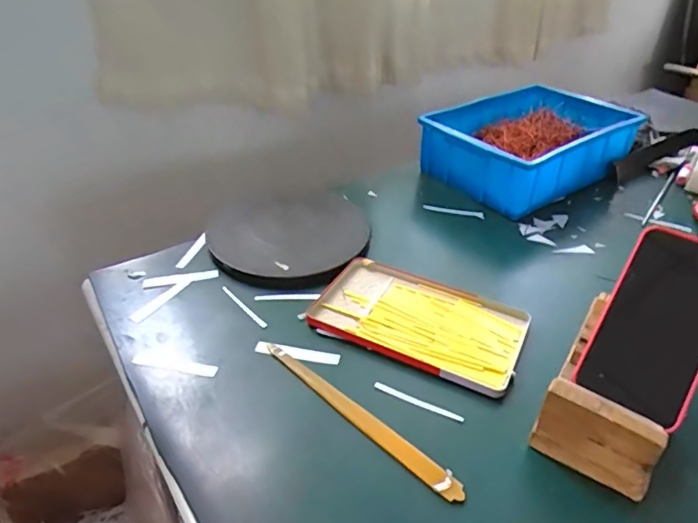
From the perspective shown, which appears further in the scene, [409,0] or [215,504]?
[409,0]

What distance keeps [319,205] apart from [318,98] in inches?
18.17

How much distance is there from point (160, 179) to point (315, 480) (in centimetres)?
80.2

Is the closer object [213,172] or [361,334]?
[361,334]

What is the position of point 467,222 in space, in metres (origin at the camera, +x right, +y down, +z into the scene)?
(0.160, -0.053, 0.701)

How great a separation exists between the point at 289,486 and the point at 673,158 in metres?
0.76

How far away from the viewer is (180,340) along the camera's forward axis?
1.610 ft

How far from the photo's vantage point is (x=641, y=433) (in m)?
0.34

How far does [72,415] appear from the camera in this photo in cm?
87.4

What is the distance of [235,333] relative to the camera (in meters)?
0.49

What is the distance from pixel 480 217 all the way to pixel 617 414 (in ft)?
1.22

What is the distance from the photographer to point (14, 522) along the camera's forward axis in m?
0.83

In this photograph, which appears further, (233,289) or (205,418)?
(233,289)

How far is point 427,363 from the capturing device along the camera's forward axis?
47.0 cm

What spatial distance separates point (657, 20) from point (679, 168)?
1.03 meters

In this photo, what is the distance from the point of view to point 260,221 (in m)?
0.63

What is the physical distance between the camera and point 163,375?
45.9 centimetres

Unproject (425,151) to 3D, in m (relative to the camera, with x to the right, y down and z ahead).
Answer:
(0.112, -0.162, 0.767)

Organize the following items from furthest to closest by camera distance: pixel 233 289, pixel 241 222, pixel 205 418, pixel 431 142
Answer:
pixel 431 142 > pixel 241 222 > pixel 233 289 > pixel 205 418

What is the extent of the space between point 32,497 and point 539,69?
56.04 inches

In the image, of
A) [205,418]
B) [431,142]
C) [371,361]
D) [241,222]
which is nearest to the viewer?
[205,418]

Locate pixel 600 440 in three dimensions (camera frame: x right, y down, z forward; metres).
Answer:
(0.178, 0.126, 0.367)

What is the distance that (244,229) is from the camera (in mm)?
625
